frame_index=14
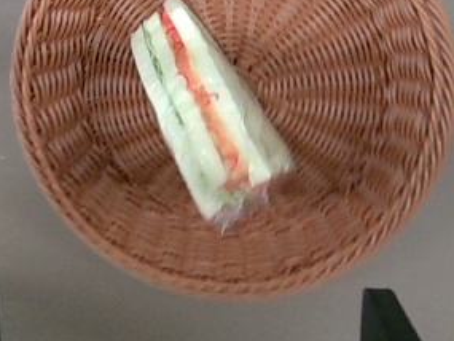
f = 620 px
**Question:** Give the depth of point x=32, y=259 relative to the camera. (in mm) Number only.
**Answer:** 517

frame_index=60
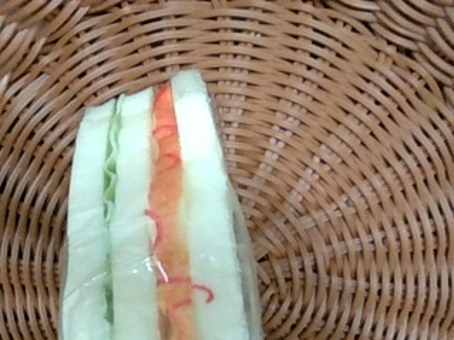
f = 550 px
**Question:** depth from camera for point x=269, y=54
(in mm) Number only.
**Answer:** 215

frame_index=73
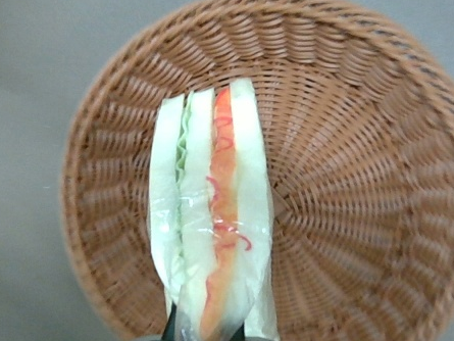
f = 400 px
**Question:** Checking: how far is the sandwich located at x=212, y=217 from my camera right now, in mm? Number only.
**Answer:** 143

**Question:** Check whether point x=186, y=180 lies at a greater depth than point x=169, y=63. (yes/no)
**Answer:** No

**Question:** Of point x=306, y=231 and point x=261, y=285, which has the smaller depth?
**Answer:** point x=261, y=285

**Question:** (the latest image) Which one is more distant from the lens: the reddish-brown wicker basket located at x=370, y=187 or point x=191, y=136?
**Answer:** reddish-brown wicker basket located at x=370, y=187

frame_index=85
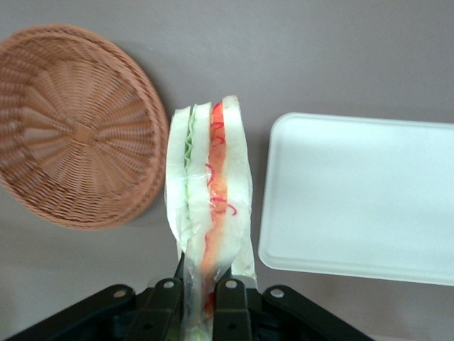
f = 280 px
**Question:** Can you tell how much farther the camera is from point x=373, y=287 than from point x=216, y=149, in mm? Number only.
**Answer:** 326

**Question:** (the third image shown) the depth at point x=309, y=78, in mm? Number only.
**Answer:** 290

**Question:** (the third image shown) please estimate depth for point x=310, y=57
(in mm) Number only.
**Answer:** 280

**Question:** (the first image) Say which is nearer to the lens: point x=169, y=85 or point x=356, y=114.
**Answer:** point x=169, y=85

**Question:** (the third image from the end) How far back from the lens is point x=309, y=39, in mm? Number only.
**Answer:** 215

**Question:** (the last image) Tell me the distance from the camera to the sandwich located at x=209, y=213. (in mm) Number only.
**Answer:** 141

